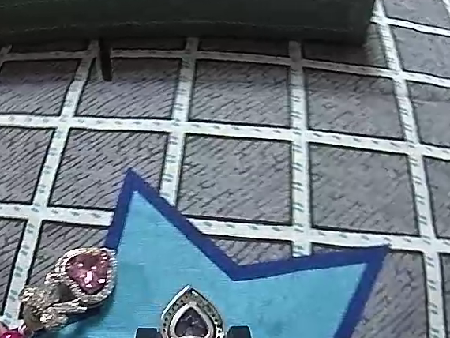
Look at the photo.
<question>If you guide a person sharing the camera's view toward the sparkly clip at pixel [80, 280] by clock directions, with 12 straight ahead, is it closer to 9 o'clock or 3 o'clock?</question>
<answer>9 o'clock</answer>
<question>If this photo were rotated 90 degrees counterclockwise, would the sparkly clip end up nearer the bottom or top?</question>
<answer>Bottom</answer>
